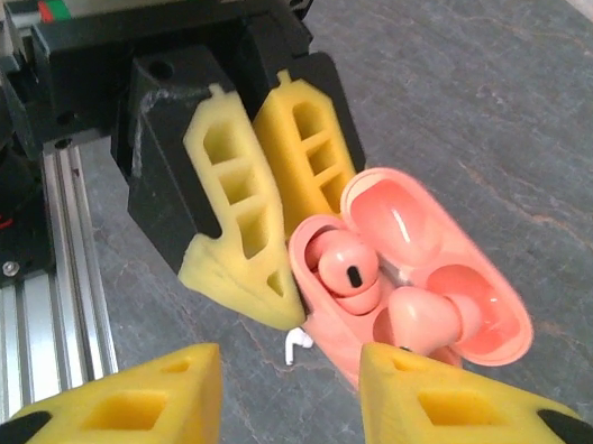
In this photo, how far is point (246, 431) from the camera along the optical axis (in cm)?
34.7

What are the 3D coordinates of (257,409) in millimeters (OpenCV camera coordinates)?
(-31, 149, 355)

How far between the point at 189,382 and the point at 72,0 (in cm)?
9.2

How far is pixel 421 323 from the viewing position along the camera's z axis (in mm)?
109

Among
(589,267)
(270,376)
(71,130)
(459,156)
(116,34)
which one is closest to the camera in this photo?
(116,34)

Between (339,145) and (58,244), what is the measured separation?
0.381m

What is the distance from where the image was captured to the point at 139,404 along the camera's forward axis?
72 millimetres

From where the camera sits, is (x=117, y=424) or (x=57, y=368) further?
(x=57, y=368)

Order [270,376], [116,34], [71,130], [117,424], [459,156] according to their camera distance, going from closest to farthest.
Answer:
1. [117,424]
2. [116,34]
3. [71,130]
4. [270,376]
5. [459,156]

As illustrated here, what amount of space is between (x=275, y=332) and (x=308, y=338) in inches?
1.19

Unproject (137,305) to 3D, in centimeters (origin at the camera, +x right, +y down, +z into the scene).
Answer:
(-14.2, 7.5, 39.5)

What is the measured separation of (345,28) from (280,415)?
488mm

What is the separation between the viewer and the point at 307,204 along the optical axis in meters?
0.130

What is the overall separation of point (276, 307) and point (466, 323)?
0.049 m

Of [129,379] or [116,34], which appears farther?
[116,34]

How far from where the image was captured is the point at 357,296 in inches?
4.54

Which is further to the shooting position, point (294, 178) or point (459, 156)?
point (459, 156)

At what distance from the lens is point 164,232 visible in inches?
4.91

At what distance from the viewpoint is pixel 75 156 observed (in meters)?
0.476

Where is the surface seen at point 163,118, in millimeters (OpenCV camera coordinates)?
(-32, -25, 103)

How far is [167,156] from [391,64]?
0.513 metres

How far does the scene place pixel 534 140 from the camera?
49.5 cm

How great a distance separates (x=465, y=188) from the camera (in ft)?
1.511
